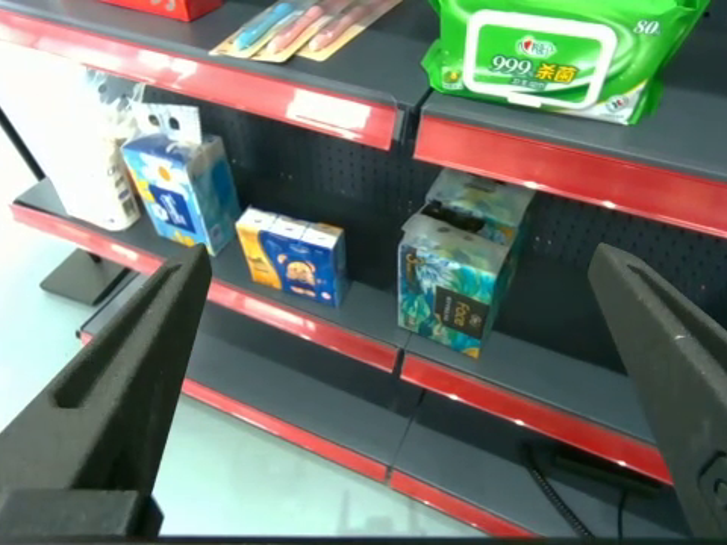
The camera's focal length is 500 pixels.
Looking through the camera, the small blue box at pixel 291,250 is about seventy-two centimetres away.
With the spot at 349,143 set to zero depth, the spot at 302,471 sits at twenty-four centimetres.
Seen from the camera, the dark teal box at pixel 465,265 lies at a depth of sixty centimetres.
The camera sees the spot at 700,28 at a depth of fifty-five centimetres.
Comparing the spot at 359,183 and the spot at 297,305, the more distant object is the spot at 359,183.
The distance from the camera to the spot at 549,359 is seventy-two centimetres.
The distance from the camera to the spot at 468,397 is seventy centimetres.
